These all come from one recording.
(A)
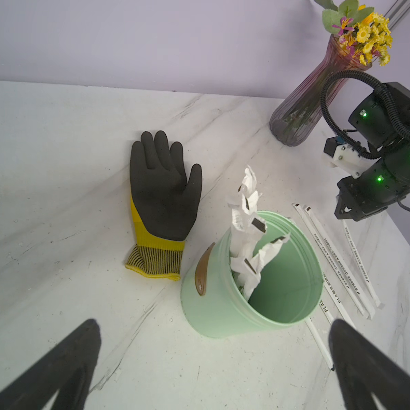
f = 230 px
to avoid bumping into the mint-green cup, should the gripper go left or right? left
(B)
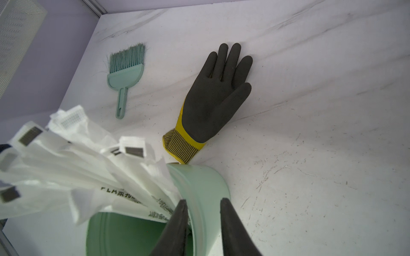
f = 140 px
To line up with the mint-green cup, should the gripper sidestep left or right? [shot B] left
